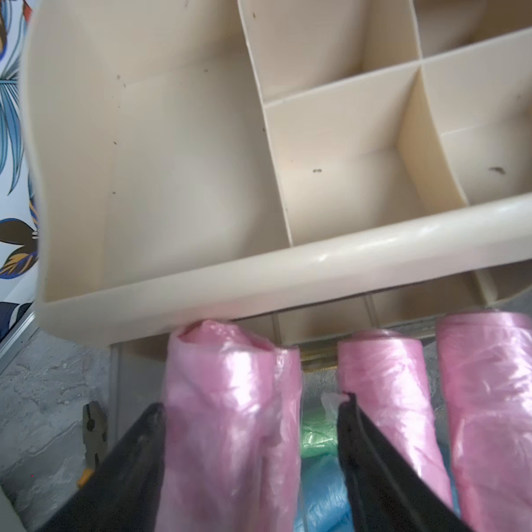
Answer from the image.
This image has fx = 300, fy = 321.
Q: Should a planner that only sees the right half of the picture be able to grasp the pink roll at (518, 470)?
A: yes
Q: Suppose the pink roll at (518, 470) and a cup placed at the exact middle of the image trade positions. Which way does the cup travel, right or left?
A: right
